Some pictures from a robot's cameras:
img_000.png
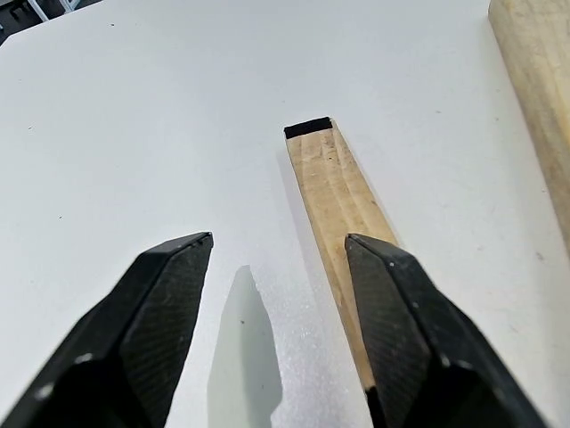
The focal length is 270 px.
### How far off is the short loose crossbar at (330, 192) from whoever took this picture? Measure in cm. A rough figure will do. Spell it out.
twelve centimetres

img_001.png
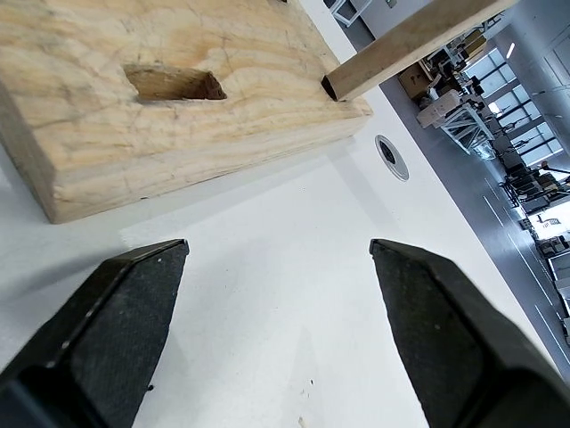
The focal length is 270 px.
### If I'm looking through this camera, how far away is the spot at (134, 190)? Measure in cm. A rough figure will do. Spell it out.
nine centimetres

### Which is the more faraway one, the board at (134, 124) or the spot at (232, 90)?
the spot at (232, 90)

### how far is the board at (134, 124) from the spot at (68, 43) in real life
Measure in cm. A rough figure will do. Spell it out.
three centimetres

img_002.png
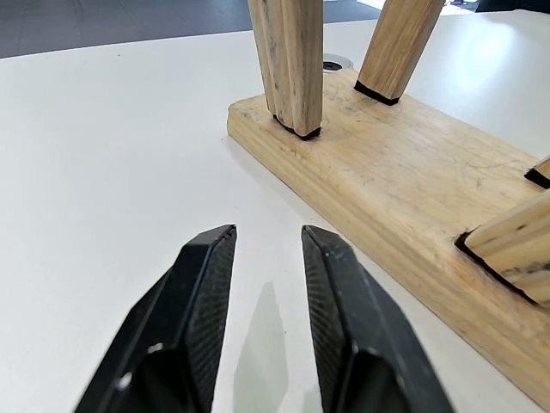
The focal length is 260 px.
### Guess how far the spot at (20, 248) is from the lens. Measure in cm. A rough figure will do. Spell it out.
fourteen centimetres

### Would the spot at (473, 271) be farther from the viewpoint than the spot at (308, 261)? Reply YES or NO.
YES

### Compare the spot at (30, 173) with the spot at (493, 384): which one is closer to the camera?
the spot at (493, 384)

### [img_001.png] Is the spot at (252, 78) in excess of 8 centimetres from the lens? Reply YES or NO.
YES

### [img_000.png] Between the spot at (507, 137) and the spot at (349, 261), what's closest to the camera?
the spot at (349, 261)

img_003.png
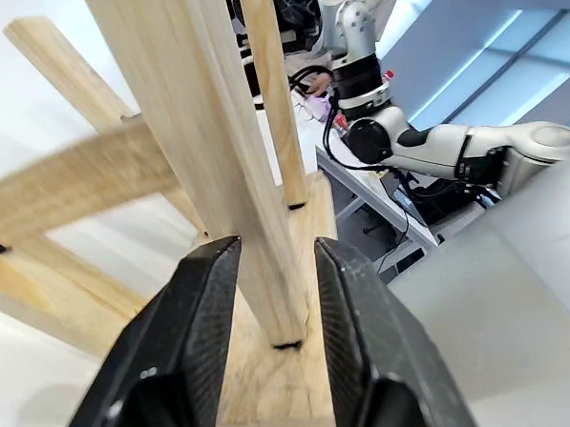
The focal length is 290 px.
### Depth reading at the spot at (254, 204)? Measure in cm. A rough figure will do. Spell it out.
ten centimetres

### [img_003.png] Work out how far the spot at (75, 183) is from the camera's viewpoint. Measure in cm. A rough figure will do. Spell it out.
eleven centimetres

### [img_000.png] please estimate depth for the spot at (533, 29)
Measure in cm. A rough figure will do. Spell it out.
fourteen centimetres

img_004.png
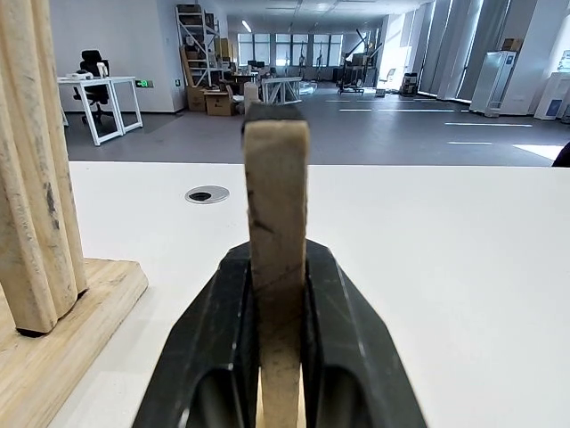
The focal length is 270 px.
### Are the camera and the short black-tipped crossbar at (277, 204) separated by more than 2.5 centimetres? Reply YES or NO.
YES

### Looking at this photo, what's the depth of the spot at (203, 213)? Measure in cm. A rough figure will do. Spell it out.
thirty centimetres

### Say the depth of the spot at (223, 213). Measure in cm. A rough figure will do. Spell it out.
thirty centimetres

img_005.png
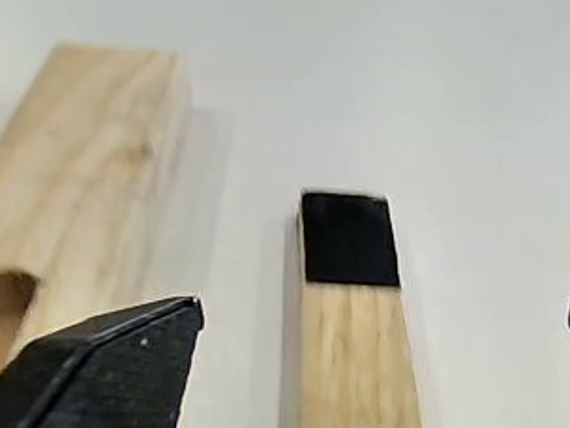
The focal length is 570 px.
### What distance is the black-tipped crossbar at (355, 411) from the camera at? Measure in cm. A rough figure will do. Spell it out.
twelve centimetres

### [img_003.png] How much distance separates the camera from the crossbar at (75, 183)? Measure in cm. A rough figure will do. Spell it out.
eleven centimetres

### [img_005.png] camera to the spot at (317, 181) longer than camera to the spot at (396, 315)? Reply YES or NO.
YES

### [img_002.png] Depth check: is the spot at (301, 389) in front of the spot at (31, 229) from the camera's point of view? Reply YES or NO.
YES

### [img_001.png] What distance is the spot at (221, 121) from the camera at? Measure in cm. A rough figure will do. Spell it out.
eleven centimetres

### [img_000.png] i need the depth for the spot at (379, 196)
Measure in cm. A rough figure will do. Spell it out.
thirteen centimetres

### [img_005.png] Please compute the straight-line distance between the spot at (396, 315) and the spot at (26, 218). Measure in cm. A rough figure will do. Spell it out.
eight centimetres

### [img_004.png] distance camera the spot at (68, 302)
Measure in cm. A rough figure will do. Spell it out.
fifteen centimetres

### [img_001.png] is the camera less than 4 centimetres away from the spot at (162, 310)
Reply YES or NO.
NO

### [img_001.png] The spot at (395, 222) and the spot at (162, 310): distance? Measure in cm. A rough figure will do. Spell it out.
twenty-two centimetres

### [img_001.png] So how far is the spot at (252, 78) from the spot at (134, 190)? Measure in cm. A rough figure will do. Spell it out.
eight centimetres

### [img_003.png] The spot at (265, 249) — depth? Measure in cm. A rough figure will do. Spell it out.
eleven centimetres

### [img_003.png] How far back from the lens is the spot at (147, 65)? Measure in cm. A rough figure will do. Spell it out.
eight centimetres

